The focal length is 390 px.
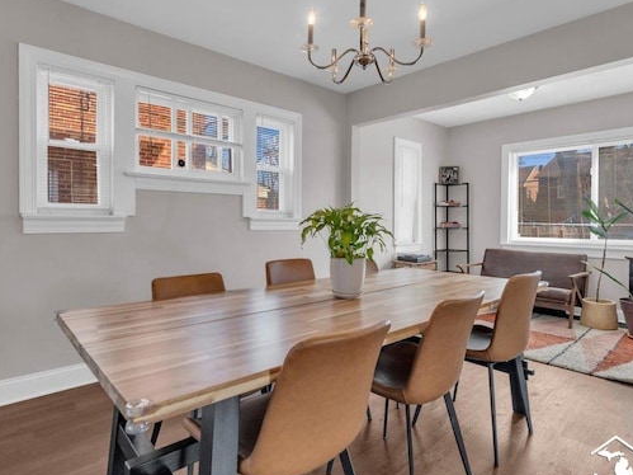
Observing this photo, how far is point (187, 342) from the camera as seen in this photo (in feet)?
4.22

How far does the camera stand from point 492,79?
127 inches

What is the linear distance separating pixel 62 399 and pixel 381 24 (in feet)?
11.2

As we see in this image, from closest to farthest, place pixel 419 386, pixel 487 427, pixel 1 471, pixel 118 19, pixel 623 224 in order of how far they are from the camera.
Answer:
pixel 419 386 < pixel 1 471 < pixel 487 427 < pixel 118 19 < pixel 623 224

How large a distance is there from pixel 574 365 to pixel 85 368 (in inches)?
147

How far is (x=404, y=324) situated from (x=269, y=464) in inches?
28.2

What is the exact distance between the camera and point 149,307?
5.82 feet

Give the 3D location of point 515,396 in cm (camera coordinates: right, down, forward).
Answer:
(119, 95, 239)

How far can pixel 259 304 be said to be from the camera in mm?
1877

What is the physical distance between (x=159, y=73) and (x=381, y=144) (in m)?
2.91

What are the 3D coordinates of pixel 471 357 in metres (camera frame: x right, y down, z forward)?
(0.80, 0.62, 2.05)

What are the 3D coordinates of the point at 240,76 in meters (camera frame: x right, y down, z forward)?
(-0.70, -1.48, 3.55)

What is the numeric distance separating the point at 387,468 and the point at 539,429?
38.6 inches

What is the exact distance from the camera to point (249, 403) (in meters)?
1.53

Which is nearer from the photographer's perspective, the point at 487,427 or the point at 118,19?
the point at 487,427

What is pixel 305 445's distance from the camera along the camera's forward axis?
1.11m

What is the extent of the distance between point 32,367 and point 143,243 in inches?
42.0

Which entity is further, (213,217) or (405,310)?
(213,217)

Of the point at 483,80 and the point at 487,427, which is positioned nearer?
the point at 487,427

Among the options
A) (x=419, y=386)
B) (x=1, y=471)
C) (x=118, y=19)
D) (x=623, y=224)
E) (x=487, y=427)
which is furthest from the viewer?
(x=623, y=224)

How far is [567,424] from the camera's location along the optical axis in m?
2.30

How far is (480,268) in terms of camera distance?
5.62m

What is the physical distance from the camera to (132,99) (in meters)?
2.94
